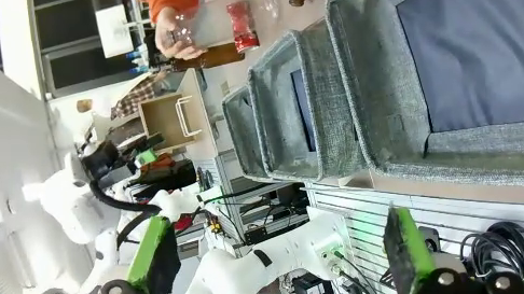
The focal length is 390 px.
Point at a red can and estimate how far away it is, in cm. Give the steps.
Location: (246, 40)
Endpoints: (237, 2), (249, 50)
Size in the image = √((249 − 237)² + (50 − 2)²) = 49 px
True size ≈ 11.7 cm
Distance from the camera = focal length × true size / size in the image = 390 × 11.7 / 49 = 93.1 cm
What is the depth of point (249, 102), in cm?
105.7
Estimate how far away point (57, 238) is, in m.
3.96
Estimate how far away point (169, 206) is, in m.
2.73
